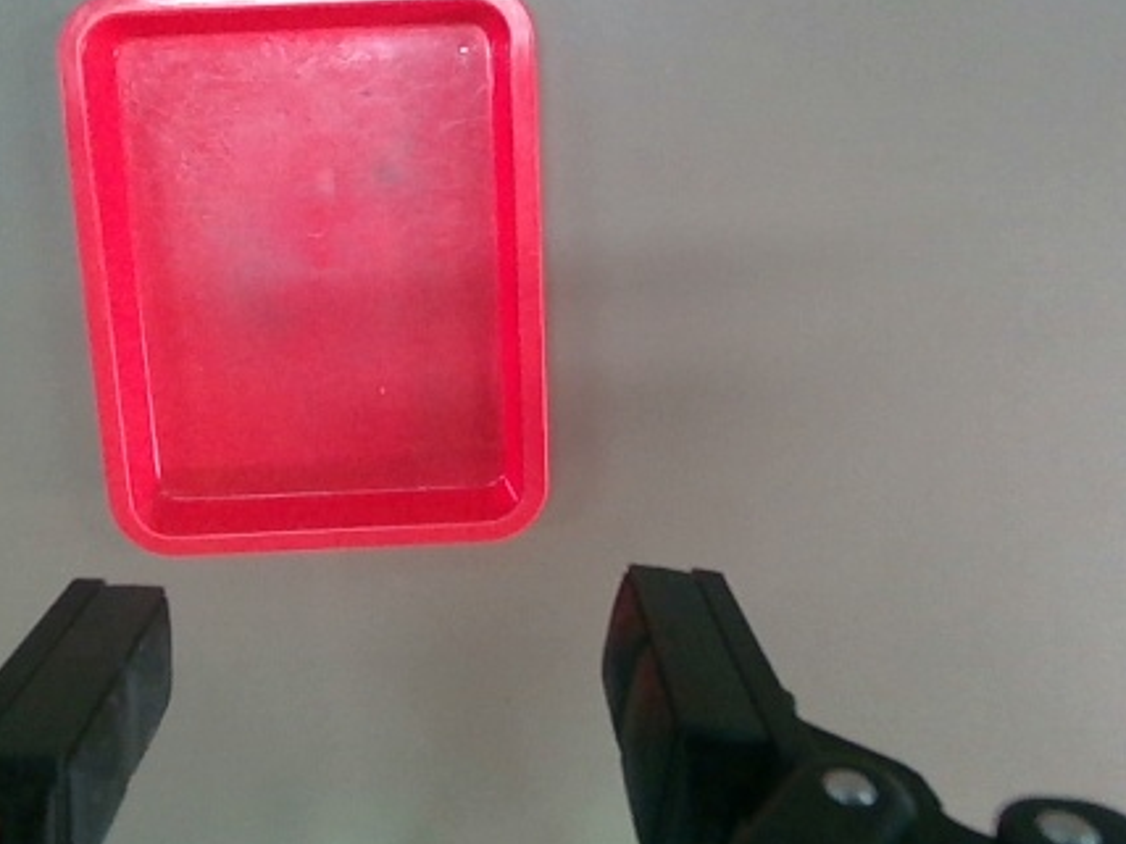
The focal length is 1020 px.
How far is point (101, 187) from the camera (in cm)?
58.3
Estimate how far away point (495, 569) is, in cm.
65.6
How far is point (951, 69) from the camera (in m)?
0.599
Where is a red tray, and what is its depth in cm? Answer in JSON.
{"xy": [303, 266], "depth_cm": 61.6}
